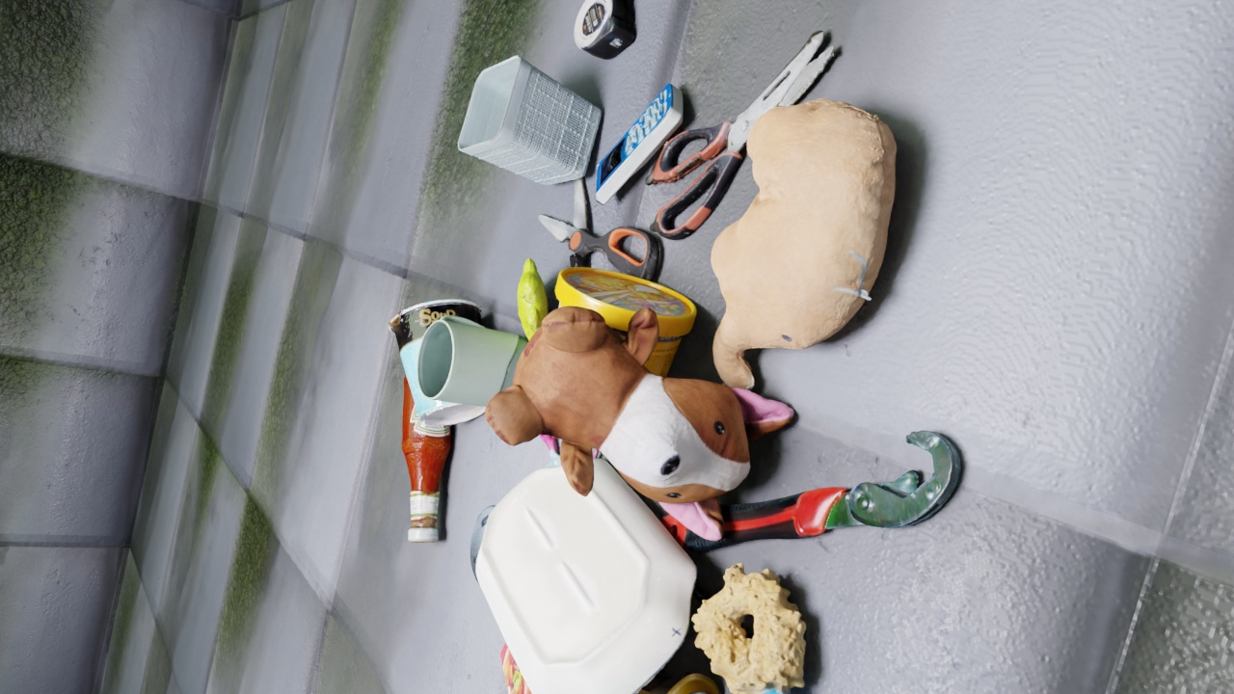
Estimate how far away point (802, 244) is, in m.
0.59
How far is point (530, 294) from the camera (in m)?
0.89
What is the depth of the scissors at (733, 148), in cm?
74.2
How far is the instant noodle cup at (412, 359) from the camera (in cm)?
100.6
